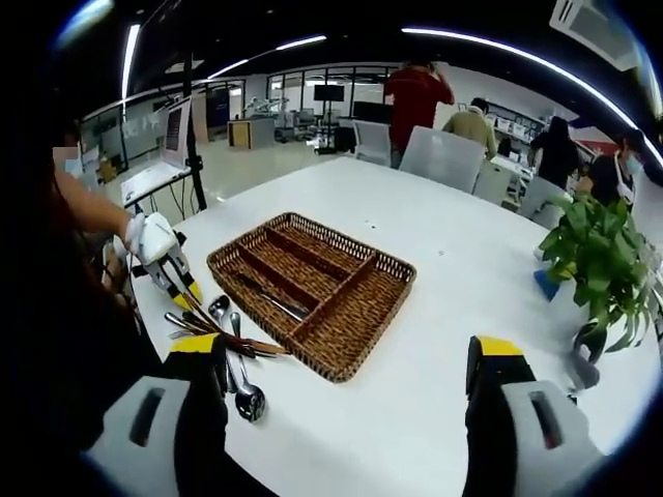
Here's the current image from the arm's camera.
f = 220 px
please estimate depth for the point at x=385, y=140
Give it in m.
2.00 m.
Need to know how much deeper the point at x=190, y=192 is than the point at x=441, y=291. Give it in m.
2.19 m.
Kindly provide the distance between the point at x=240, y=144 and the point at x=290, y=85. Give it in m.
2.69 m.
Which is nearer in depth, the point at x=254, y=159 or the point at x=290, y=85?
The point at x=254, y=159.
